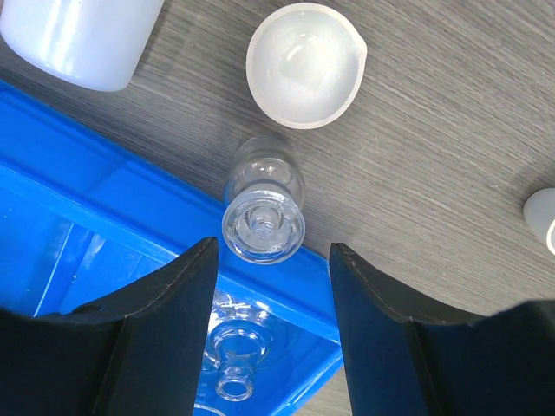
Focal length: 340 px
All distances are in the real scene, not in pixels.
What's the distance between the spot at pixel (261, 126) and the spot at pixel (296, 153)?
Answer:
0.030 meters.
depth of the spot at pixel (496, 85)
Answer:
0.214 meters.
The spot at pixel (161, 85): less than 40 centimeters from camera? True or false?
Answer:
True.
